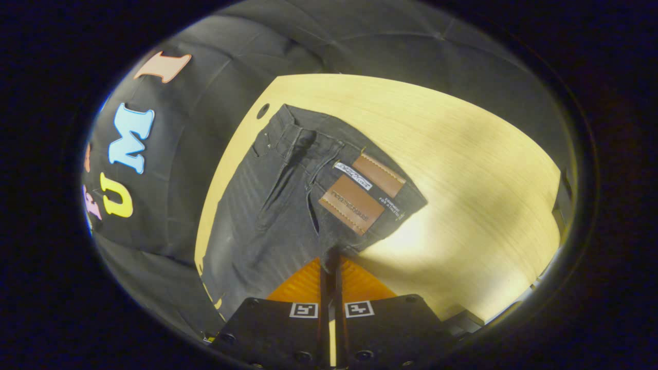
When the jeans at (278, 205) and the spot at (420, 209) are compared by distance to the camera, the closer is the spot at (420, 209).
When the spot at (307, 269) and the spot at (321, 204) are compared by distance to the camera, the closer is the spot at (307, 269).
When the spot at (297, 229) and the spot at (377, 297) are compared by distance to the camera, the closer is the spot at (377, 297).
